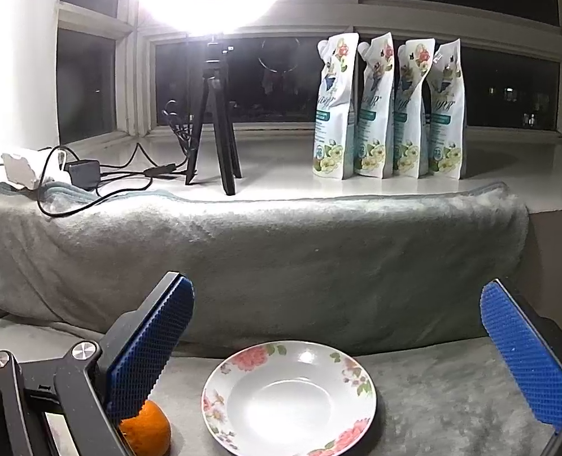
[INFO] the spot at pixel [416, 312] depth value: 402 mm
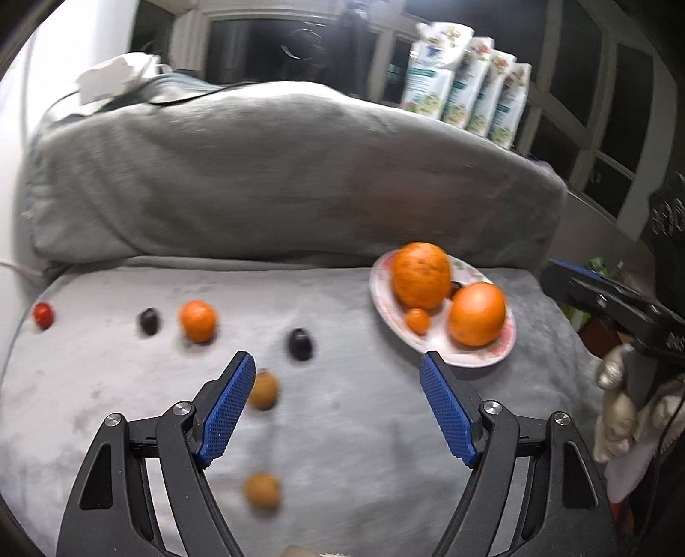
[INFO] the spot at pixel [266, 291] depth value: 272 mm
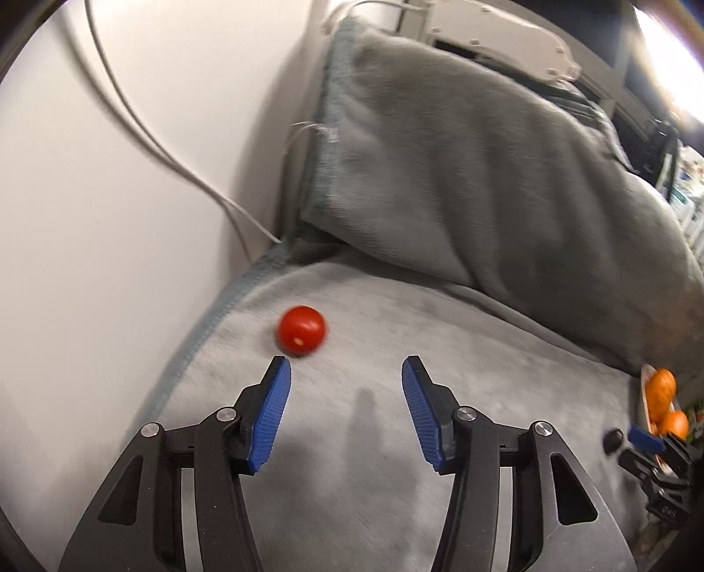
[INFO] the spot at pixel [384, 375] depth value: 168 mm
